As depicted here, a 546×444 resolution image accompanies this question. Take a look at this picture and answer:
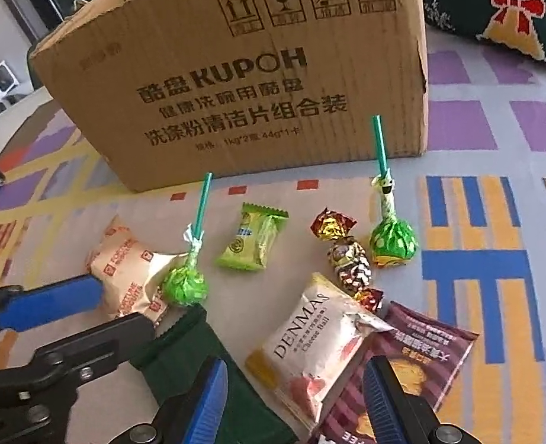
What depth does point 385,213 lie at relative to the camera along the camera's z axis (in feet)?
0.566

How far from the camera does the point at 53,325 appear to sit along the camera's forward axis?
0.232 m

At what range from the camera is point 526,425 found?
111mm

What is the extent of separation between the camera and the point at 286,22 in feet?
0.516

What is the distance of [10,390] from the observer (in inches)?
3.25

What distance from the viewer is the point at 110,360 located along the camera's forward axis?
11.9 centimetres

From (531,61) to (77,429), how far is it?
466 mm

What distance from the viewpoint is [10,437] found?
65 millimetres

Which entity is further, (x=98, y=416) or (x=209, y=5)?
(x=98, y=416)

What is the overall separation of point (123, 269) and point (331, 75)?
156 millimetres

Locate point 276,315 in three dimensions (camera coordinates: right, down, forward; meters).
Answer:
(0.002, 0.048, 0.184)

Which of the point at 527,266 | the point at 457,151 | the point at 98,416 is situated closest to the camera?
the point at 527,266

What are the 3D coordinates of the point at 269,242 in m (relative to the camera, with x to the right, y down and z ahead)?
(-0.002, 0.012, 0.207)

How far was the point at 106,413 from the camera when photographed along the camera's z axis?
176mm

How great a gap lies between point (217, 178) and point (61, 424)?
20.6 cm

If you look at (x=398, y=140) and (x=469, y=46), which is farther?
(x=469, y=46)

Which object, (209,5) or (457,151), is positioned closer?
(209,5)

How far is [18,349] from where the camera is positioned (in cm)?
23.1

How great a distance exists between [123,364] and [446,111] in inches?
11.05

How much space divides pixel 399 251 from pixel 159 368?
13.6cm

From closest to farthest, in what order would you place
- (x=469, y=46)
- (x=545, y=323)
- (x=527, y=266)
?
(x=545, y=323) → (x=527, y=266) → (x=469, y=46)

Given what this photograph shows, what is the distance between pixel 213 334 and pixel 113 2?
0.950ft

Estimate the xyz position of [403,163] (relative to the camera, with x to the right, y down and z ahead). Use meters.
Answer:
(0.083, -0.039, 0.222)
